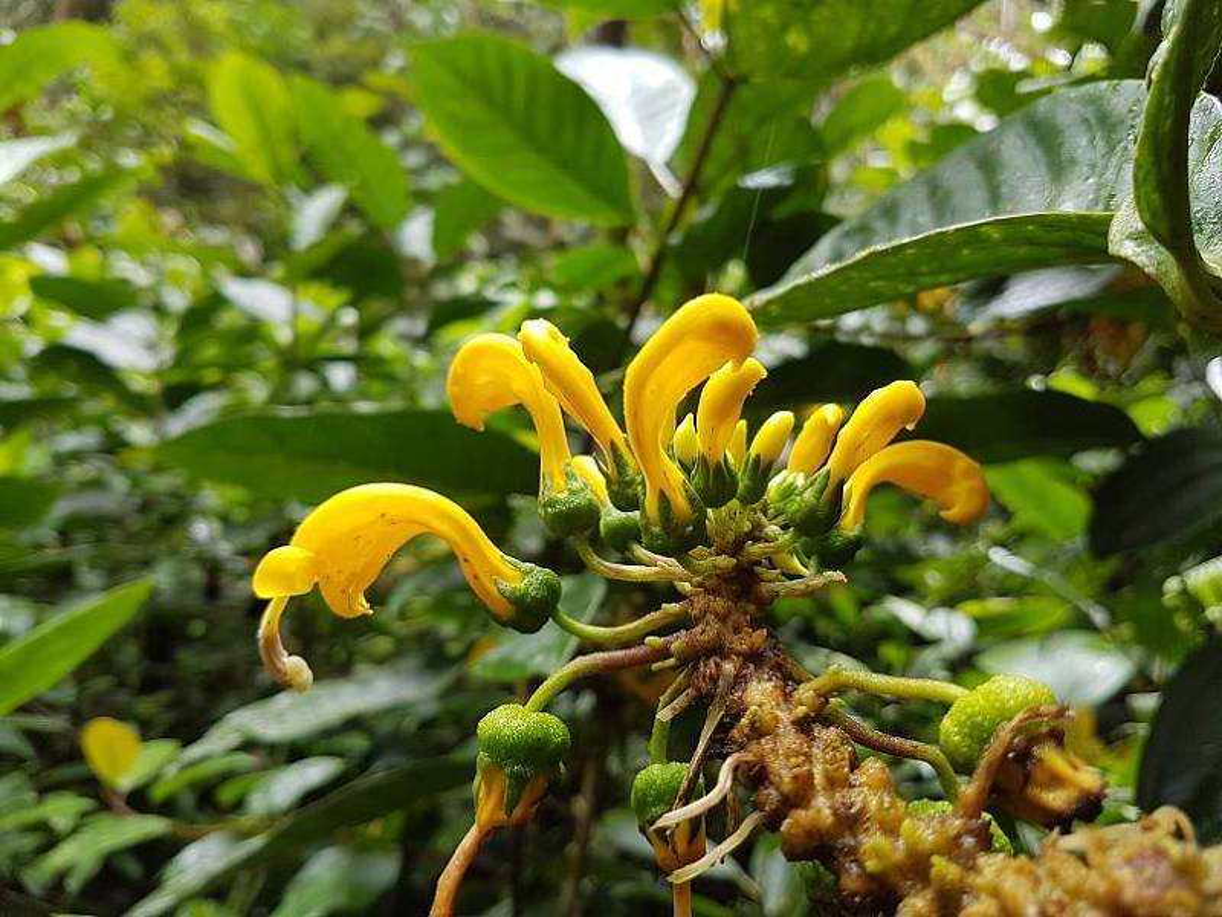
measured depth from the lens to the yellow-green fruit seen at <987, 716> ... 5.2 in
